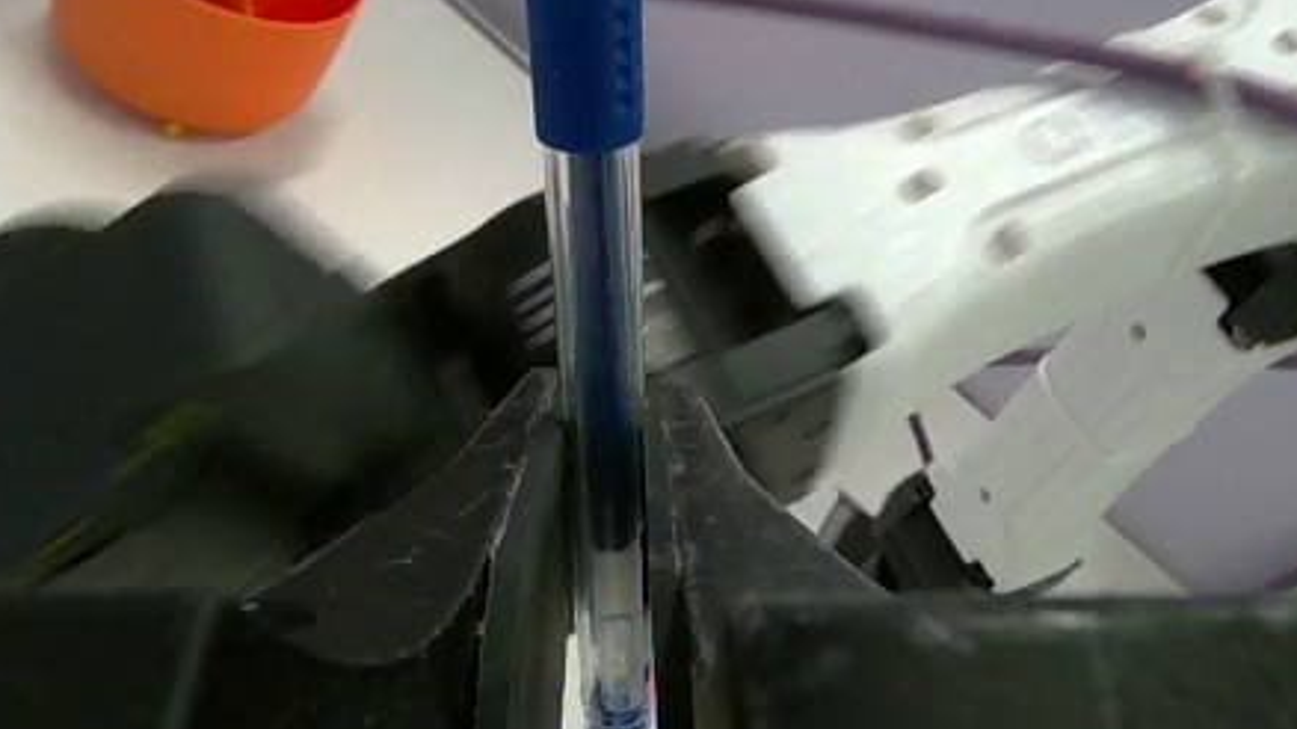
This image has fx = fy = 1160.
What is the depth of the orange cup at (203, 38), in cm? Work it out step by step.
Real size ≈ 13.5 cm
Endpoints: (56, 22), (332, 53)
Size in pixels = √((332 − 56)² + (53 − 22)²) = 278 px
Depth = focal length × real size ÷ size in pixels = 1160 × 13.5 ÷ 278 = 56.3 cm
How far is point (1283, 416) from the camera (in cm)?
77.9
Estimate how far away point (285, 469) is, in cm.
17.3
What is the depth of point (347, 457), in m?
0.180
